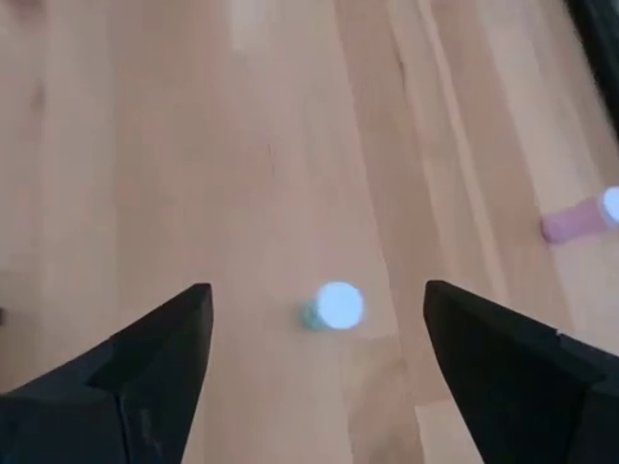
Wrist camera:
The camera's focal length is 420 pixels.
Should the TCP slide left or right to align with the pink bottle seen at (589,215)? right
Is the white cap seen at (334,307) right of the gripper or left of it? right
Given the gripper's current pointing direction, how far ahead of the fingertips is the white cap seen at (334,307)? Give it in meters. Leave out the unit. 0.108
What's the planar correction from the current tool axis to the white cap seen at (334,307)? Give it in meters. 0.016 right and 0.066 down
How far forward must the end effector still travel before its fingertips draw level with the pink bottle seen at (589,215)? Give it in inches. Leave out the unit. 7.4
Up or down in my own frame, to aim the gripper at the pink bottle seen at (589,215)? down
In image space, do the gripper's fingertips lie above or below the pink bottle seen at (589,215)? below
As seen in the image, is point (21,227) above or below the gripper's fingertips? above
